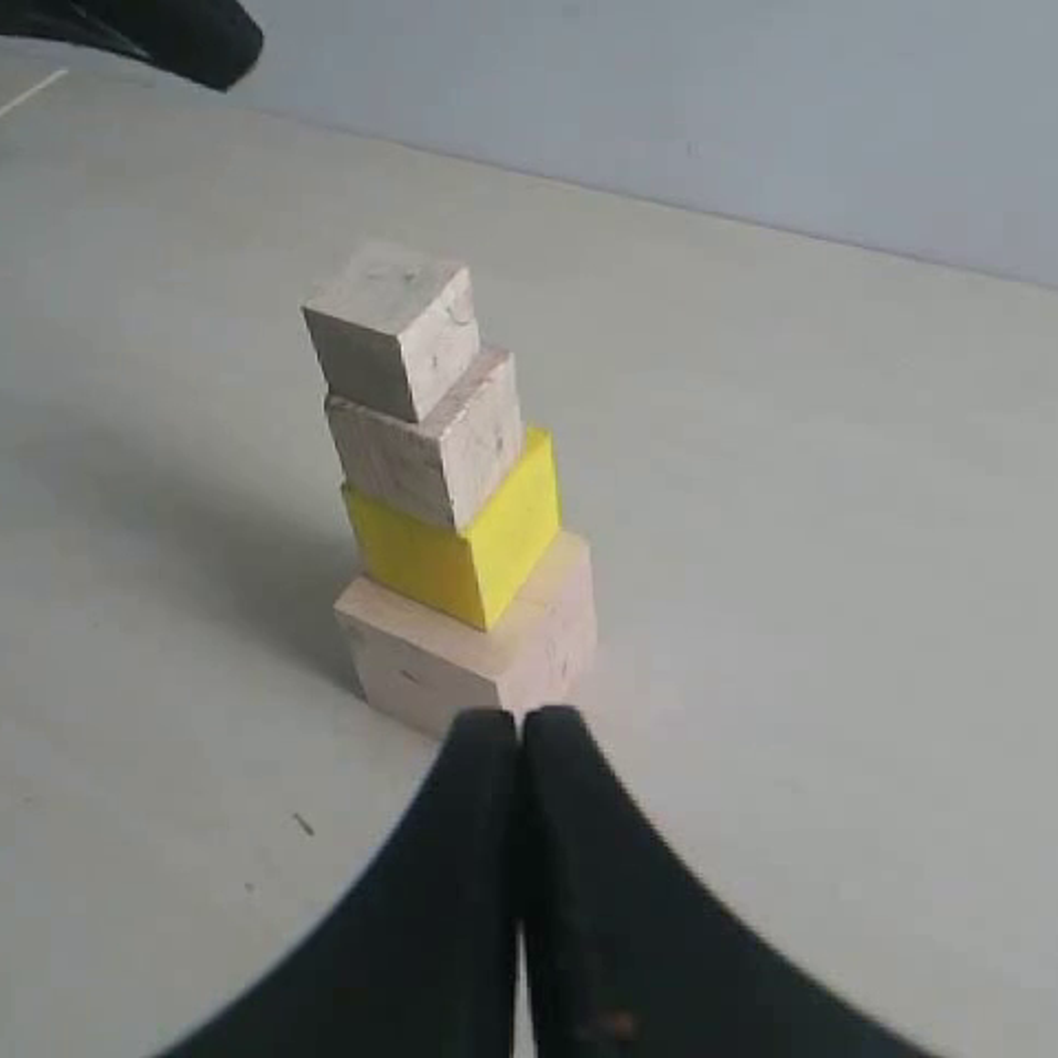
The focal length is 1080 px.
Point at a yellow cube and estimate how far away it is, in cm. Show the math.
Location: (468, 574)
Endpoints: (366, 572), (558, 513)
Apparent span = √((558 - 366)² + (572 - 513)²) = 201 px
Actual span ≈ 8.3 cm
Distance from the camera = focal length × actual span / apparent span = 1080 × 8.3 / 201 = 44.6 cm
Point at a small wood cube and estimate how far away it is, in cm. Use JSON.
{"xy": [393, 329], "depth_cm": 33.3}
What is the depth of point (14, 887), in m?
0.480
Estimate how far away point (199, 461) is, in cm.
64.7
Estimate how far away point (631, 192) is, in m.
0.778
